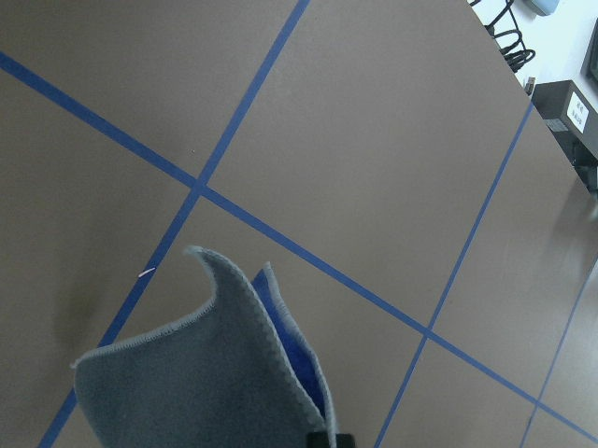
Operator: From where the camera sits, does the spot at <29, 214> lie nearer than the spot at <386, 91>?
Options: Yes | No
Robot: Yes
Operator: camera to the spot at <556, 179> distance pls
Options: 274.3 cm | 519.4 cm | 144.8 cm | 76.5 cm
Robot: 76.5 cm
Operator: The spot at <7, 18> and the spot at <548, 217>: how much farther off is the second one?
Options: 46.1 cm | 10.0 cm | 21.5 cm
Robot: 46.1 cm
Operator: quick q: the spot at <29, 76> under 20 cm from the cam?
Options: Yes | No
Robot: No
